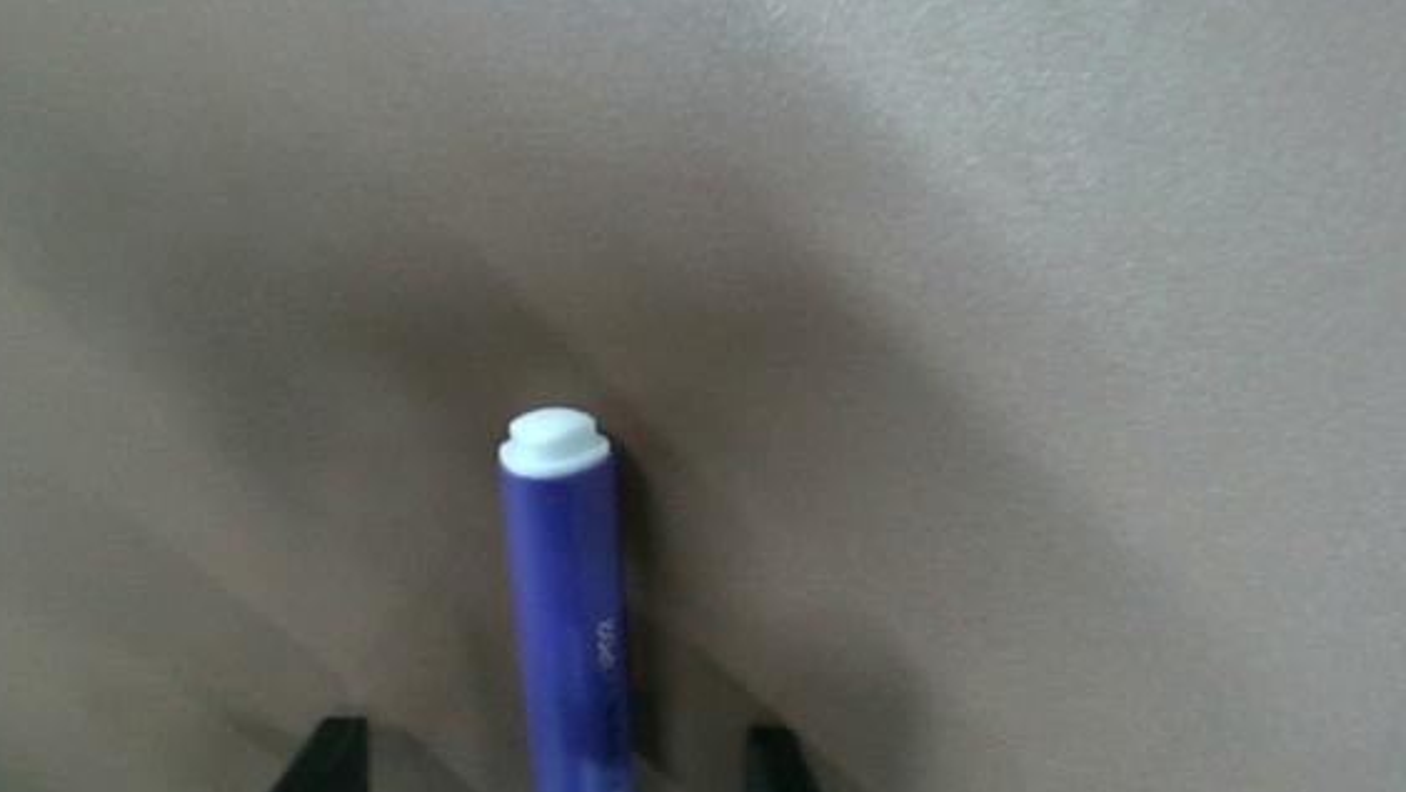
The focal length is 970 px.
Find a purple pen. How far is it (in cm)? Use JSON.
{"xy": [578, 695], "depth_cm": 13.5}
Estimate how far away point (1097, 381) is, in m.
0.125
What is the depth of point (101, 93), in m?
0.127
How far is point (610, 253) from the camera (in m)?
0.127
